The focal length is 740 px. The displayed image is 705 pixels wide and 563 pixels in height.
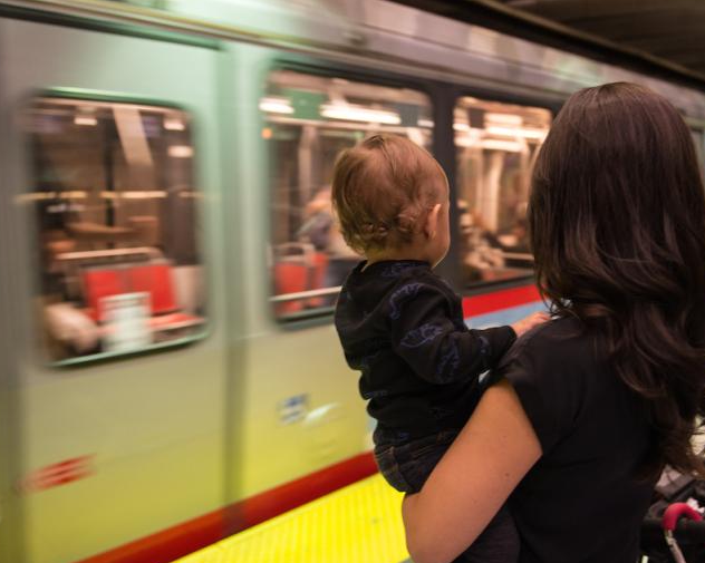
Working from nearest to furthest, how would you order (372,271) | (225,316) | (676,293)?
(676,293) → (372,271) → (225,316)

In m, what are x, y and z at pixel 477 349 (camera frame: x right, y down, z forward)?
(0.22, 0.12, 1.29)

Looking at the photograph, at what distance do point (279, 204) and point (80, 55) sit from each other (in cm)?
98

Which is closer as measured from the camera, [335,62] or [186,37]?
[186,37]

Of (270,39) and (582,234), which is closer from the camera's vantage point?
(582,234)

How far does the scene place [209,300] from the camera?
114 inches

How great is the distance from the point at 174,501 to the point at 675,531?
6.28 feet

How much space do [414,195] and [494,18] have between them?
24.0 feet

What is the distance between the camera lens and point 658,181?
3.41ft

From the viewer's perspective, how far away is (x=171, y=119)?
2737mm

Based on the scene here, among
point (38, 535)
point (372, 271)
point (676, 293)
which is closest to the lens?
point (676, 293)

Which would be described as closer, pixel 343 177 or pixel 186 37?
pixel 343 177

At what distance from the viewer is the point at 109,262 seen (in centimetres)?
259

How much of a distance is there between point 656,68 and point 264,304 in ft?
33.8

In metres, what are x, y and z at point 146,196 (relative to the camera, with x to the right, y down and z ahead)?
(-0.74, -0.31, 2.69)

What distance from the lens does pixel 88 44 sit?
2480mm

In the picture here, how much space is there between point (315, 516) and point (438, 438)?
205cm

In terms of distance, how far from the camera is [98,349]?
8.39 ft

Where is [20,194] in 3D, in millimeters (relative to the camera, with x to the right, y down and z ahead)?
(-1032, -272, 2328)

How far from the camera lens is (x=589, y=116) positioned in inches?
41.8

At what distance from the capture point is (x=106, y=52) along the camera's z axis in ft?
8.28

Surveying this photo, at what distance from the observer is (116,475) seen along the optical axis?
8.72ft

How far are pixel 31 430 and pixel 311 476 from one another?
52.3 inches
